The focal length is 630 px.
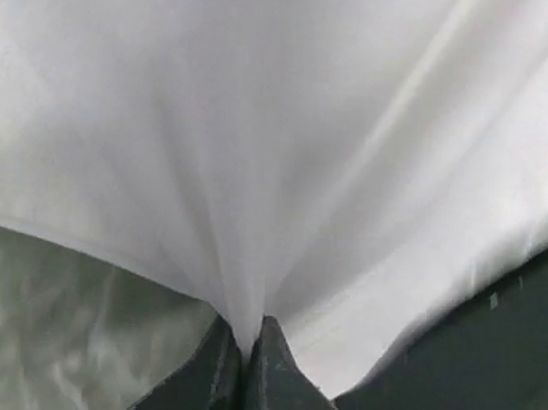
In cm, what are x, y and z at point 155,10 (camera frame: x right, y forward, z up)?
(-2.3, 12.4, 3.7)

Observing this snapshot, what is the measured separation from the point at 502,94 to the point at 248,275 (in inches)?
3.30

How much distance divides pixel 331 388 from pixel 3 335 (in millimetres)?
102

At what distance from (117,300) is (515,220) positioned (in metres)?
0.126

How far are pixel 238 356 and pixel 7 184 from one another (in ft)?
0.190

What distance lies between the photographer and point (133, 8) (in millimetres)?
122

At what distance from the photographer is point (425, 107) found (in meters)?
0.163

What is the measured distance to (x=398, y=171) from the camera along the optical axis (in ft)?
0.551

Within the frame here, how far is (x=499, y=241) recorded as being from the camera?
19.9 cm

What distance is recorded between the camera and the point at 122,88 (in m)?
0.127

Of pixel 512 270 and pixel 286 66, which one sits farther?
pixel 512 270

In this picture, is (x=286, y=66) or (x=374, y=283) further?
(x=374, y=283)

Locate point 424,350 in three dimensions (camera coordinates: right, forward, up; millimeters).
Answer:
(50, 206, -49)

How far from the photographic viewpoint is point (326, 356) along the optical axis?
18.8 centimetres

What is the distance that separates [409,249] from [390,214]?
1.7 cm

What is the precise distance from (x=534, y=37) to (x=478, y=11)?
2.1cm

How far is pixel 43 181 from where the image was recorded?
0.128 meters

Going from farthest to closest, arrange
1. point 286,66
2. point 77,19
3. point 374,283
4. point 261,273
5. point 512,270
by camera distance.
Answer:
point 512,270
point 374,283
point 261,273
point 286,66
point 77,19

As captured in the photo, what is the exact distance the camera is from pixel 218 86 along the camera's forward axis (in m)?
0.136

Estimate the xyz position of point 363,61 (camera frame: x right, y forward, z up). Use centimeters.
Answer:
(2.1, 14.9, 3.3)

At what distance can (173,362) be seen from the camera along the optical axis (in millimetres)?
164

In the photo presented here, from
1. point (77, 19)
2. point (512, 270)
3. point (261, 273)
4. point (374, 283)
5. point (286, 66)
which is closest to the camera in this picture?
point (77, 19)

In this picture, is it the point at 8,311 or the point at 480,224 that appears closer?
the point at 8,311
